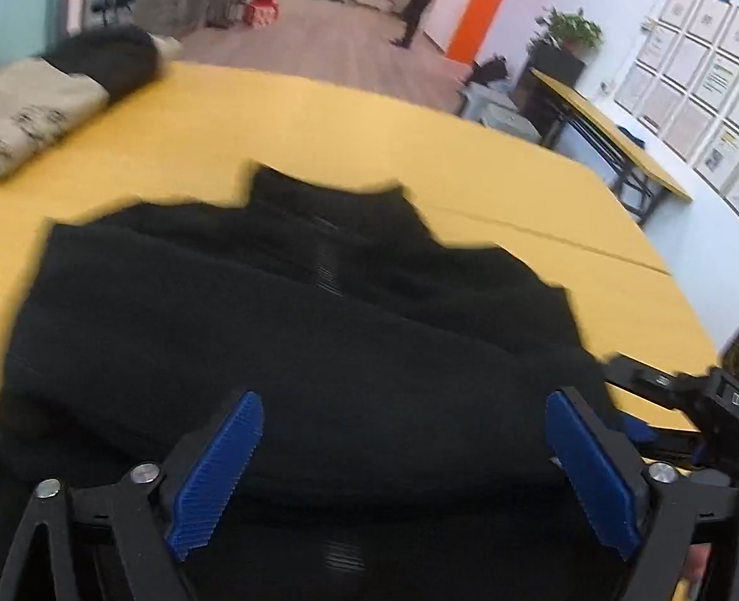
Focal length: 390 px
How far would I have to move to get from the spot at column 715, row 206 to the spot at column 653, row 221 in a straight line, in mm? 410 millimeters
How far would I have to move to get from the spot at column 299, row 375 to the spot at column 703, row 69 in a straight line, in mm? 2350 millimeters
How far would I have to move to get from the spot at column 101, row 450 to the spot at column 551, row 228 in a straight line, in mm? 578 millimeters
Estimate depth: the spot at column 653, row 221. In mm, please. 1623 millimeters
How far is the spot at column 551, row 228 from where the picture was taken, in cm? 51.7 centimeters
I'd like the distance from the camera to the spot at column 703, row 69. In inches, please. 46.1 inches
